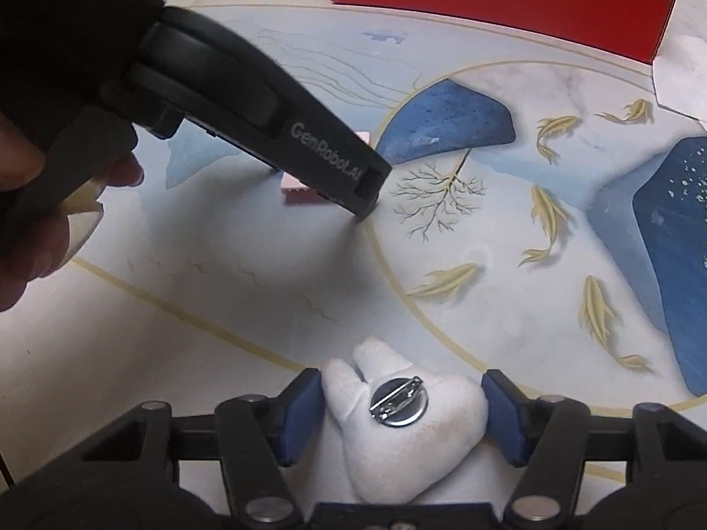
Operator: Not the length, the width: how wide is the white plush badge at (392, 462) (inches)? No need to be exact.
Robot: 2 in or so.
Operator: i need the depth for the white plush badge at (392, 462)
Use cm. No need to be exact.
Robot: Looks like 12 cm.
